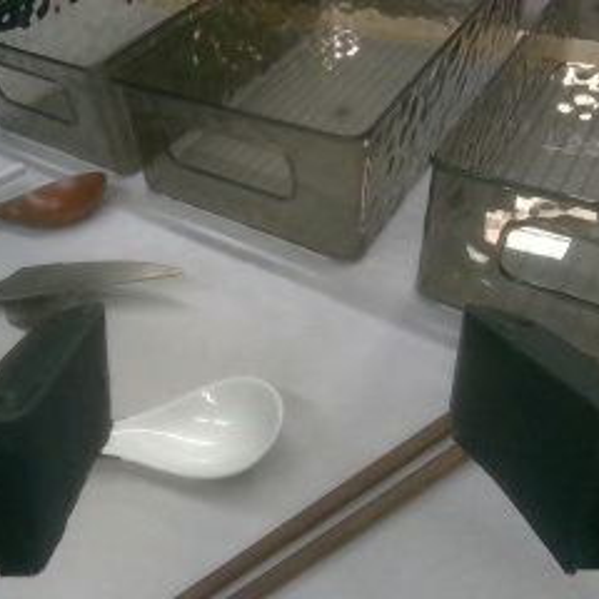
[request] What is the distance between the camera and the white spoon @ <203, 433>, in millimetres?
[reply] 233 millimetres.
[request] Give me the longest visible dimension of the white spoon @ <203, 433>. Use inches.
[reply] 2.6 inches.
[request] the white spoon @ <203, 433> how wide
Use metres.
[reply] 0.038 metres.
